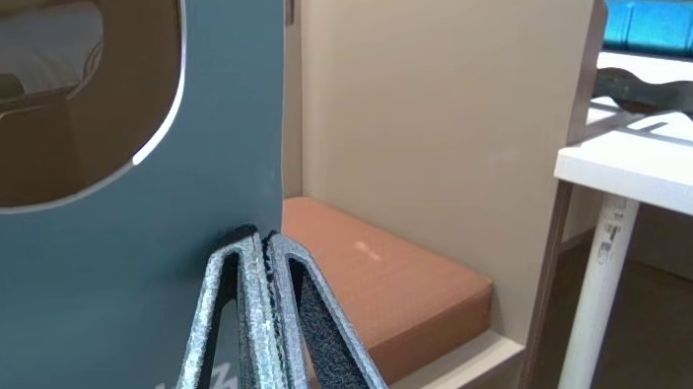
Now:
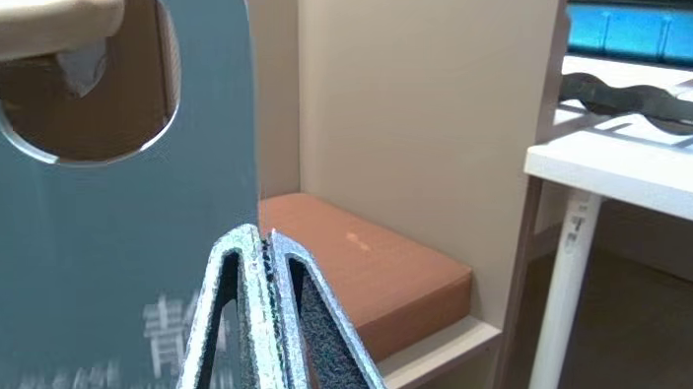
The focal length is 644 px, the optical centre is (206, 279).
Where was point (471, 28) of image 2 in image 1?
[494, 19]
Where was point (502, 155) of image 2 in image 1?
[529, 158]
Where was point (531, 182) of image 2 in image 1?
[561, 187]
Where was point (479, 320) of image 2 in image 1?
[500, 335]
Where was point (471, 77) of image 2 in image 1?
[494, 73]
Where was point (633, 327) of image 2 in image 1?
[647, 334]
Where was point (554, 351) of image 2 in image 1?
[582, 368]
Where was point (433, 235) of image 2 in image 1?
[449, 244]
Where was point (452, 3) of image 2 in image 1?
out of view
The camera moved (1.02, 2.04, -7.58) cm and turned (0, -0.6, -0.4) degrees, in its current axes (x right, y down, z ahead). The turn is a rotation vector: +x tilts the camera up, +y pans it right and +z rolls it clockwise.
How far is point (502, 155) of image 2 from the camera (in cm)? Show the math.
Same point in image 1: (529, 158)
Lens distortion: small
Without the rotation = (529, 158) rotated by (0, 0.6, 0.4) degrees = (538, 160)
Shift in x = 538 - 502 = 36 px
Pixels from centre = 538 - 206 = 332 px
Depth = (focal length × move right - pixels from centre × move ahead) / shift = (644 × 1.02 - 332 × (-7.58)) / 36 = (656.88 - (-2516.56)) / 36 = 3173.44 / 36 = 88.2 cm
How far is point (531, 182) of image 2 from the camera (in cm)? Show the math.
Same point in image 1: (561, 187)
Lens distortion: small
Without the rotation = (561, 187) rotated by (0, 0.6, 0.4) degrees = (570, 189)
Shift in x = 570 - 531 = 39 px
Pixels from centre = 570 - 206 = 364 px
Depth = (focal length × move right - pixels from centre × move ahead) / shift = (644 × 1.02 - 364 × (-7.58)) / 39 = (656.88 - (-2759.12)) / 39 = 3416 / 39 = 87.6 cm
